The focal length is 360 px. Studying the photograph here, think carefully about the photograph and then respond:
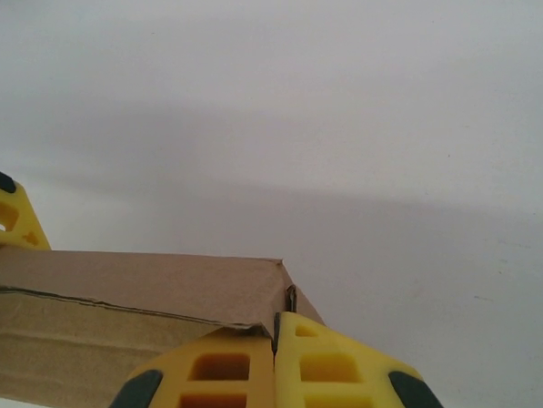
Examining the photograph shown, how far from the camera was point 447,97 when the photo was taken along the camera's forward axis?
0.235 meters

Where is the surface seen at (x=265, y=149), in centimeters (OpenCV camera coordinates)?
(-0.5, -4.1, 26.7)

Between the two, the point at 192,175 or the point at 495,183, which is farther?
the point at 192,175

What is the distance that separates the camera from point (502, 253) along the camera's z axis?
0.597ft

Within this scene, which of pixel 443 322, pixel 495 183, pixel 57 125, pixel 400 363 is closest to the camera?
pixel 400 363

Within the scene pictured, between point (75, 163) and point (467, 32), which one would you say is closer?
point (467, 32)

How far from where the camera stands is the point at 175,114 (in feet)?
1.049

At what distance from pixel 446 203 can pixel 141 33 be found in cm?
38.0

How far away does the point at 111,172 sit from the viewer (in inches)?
12.29

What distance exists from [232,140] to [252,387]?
23.8 cm

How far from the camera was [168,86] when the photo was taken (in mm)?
343

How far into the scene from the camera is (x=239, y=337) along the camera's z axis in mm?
78

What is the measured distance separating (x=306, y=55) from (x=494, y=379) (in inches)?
10.23

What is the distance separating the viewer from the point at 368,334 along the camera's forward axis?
0.186m

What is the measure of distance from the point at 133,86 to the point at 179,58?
0.055 meters

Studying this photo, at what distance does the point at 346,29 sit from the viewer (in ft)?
0.979

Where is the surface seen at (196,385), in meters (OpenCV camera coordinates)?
(-0.013, 0.031, 0.060)

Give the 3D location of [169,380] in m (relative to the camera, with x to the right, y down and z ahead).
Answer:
(-0.018, 0.031, 0.062)

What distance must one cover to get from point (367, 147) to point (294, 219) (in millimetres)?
69

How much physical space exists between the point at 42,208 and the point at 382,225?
0.295 m

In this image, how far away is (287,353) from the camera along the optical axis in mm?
71

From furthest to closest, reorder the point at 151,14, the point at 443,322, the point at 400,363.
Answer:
the point at 151,14
the point at 443,322
the point at 400,363

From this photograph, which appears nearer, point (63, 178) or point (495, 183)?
point (495, 183)
